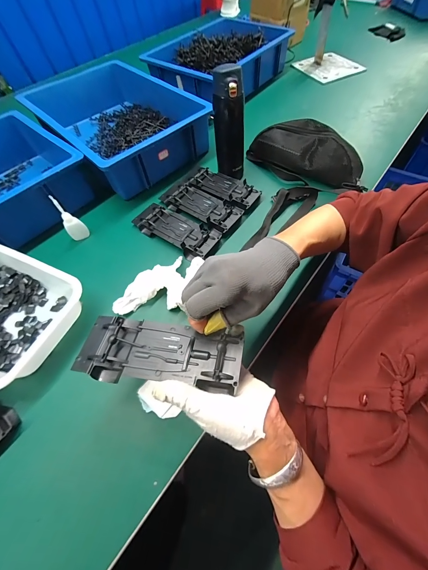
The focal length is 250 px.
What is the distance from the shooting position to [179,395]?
261 mm

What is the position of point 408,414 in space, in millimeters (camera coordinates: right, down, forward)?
(166, 108, 208)

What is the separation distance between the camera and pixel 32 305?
0.474 metres

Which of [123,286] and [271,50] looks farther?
[271,50]

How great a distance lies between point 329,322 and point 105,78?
90.4cm

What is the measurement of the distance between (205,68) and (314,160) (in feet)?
1.792

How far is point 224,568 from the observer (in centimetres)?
82.7

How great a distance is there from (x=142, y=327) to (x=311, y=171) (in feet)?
1.644

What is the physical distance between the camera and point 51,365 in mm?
436

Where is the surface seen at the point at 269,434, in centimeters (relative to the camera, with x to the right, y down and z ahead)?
(5.6, 14.8, 25.5)

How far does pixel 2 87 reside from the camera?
1.728m

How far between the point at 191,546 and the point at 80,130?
1320mm

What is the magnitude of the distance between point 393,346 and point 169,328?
0.813 ft

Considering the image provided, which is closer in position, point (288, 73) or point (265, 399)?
point (265, 399)

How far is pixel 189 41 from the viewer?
0.793 m

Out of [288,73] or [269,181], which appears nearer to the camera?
[269,181]

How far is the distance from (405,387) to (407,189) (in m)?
0.244

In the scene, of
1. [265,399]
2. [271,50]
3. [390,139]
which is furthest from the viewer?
[271,50]

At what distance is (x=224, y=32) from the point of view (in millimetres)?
765

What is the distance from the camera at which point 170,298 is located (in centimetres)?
43.9

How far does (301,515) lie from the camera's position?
0.843 feet

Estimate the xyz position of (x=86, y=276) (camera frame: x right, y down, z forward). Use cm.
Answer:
(-27.0, -2.1, 54.8)

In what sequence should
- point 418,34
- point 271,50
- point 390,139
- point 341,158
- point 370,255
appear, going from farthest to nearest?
point 418,34 > point 271,50 > point 390,139 > point 341,158 > point 370,255
